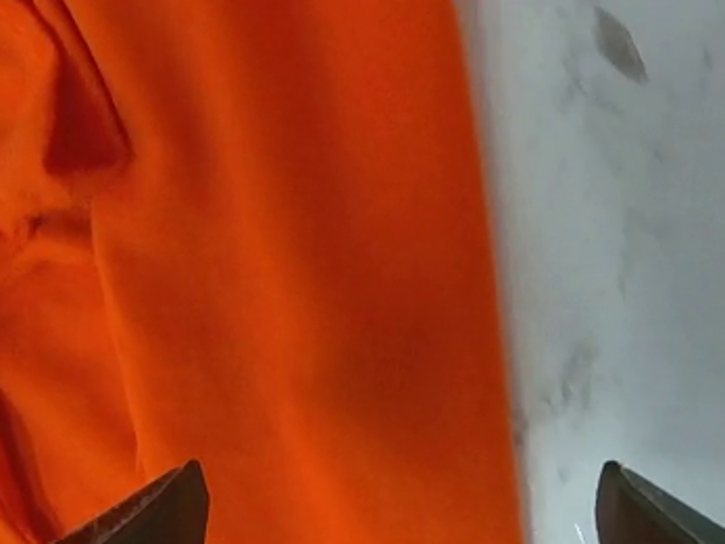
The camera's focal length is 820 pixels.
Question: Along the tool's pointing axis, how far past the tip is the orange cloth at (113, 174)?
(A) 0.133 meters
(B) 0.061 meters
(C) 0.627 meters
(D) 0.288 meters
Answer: (B) 0.061 meters

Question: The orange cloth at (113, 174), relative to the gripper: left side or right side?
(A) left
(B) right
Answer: (A) left

